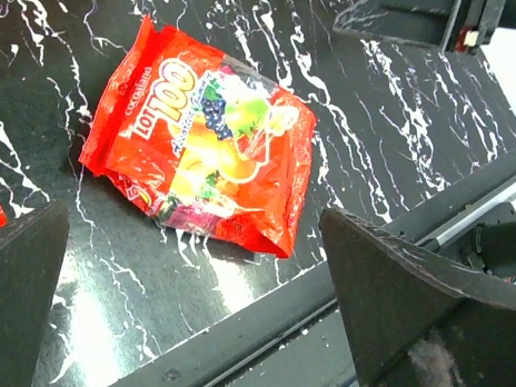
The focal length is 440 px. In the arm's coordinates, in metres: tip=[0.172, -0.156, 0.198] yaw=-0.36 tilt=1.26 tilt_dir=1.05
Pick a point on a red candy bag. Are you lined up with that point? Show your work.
Red candy bag: at (199, 139)
Spot straight below the gripper: (76, 264)
Error right in the image ≈ 0.068 m
Error up in the image ≈ 0.090 m
Image right, in the arm's axes = (cos(yaw), sin(yaw)) = (cos(-0.36), sin(-0.36)) = (0.936, -0.352)
Image up, in the arm's axes = (-sin(yaw), cos(yaw)) = (0.352, 0.936)
Move = error right × image right + error up × image up = 0.068 × (0.936, -0.352) + 0.090 × (0.352, 0.936) = (0.095, 0.060) m
Target = tip + move = (0.172, -0.156) + (0.095, 0.060) = (0.267, -0.096) m
Length of the move = √(0.095² + 0.060²) = 0.112 m
Lined up (within 0.02 m)? 0.112 ≥ 0.02, so no
